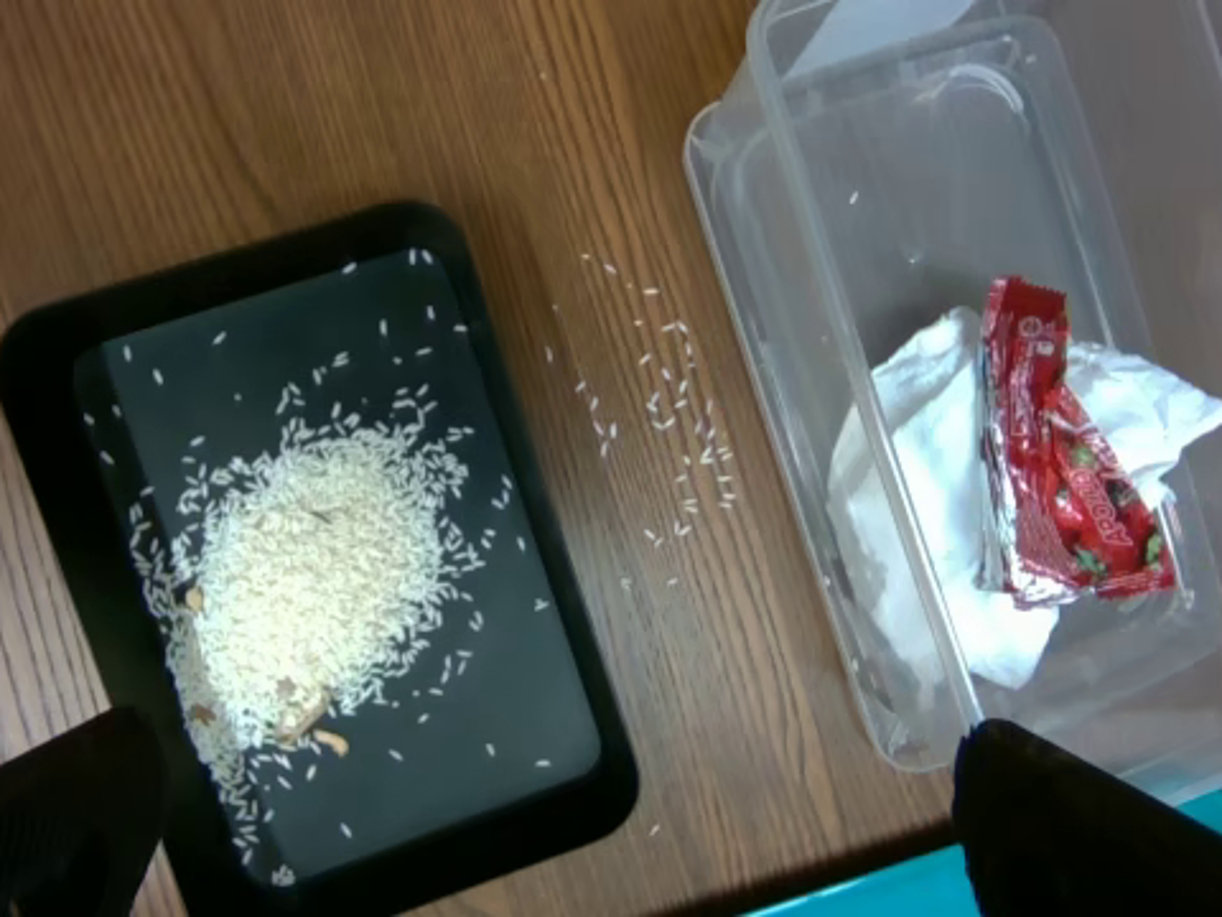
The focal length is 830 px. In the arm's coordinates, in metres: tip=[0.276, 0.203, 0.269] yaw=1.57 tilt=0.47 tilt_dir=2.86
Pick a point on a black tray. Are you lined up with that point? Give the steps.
Black tray: pixel (395, 831)
Going straight down, the gripper lands at: (479, 533)
Gap right in the image: about -0.037 m
Gap up in the image: about -0.132 m
Image right, in the arm's axes = (cos(yaw), sin(yaw)) = (cos(1.57), sin(1.57)) = (0.001, 1.000)
Image up, in the arm's axes = (-sin(yaw), cos(yaw)) = (-1.000, 0.001)
Move = gap right * image right + gap up * image up = -0.037 * (0.001, 1.000) + (-0.132) * (-1.000, 0.001) = (0.132, -0.037) m
New position = tip + move = (0.276, 0.203) + (0.132, -0.037) = (0.408, 0.166) m
Distance to move = sqrt(0.132^2 + (-0.037)^2) = 0.137 m
Lined up (within 0.02 m)? 0.137 >= 0.02, so no
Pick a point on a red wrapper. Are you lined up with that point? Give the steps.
Red wrapper: pixel (1075, 536)
Going straight down, the gripper lands at: (479, 533)
Gap right in the image: about 0.237 m
Gap up in the image: about 0.003 m
Image right, in the arm's axes = (cos(yaw), sin(yaw)) = (cos(1.57), sin(1.57)) = (0.001, 1.000)
Image up, in the arm's axes = (-sin(yaw), cos(yaw)) = (-1.000, 0.001)
Move = gap right * image right + gap up * image up = 0.237 * (0.001, 1.000) + 0.003 * (-1.000, 0.001) = (-0.003, 0.237) m
New position = tip + move = (0.276, 0.203) + (-0.003, 0.237) = (0.273, 0.440) m
Distance to move = sqrt((-0.003)^2 + 0.237^2) = 0.237 m
Lined up (within 0.02 m)? 0.237 >= 0.02, so no
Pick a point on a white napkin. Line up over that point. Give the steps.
White napkin: pixel (1154, 411)
Going straight down, the gripper lands at: (479, 533)
Gap right in the image: about 0.279 m
Gap up in the image: about 0.055 m
Image right, in the arm's axes = (cos(yaw), sin(yaw)) = (cos(1.57), sin(1.57)) = (0.001, 1.000)
Image up, in the arm's axes = (-sin(yaw), cos(yaw)) = (-1.000, 0.001)
Move = gap right * image right + gap up * image up = 0.279 * (0.001, 1.000) + 0.055 * (-1.000, 0.001) = (-0.055, 0.279) m
New position = tip + move = (0.276, 0.203) + (-0.055, 0.279) = (0.221, 0.482) m
Distance to move = sqrt((-0.055)^2 + 0.279^2) = 0.284 m
Lined up to begin with (within 0.02 m)? 0.284 >= 0.02, so no
